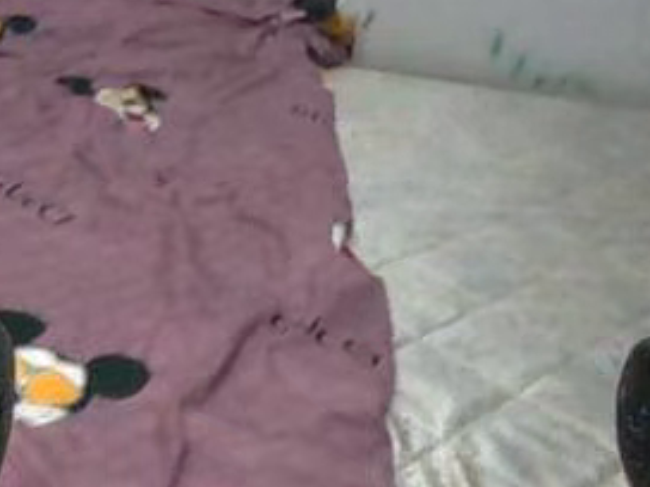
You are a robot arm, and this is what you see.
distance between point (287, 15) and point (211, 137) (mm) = 330
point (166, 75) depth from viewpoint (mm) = 1135
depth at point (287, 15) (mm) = 1296
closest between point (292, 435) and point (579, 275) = point (292, 435)
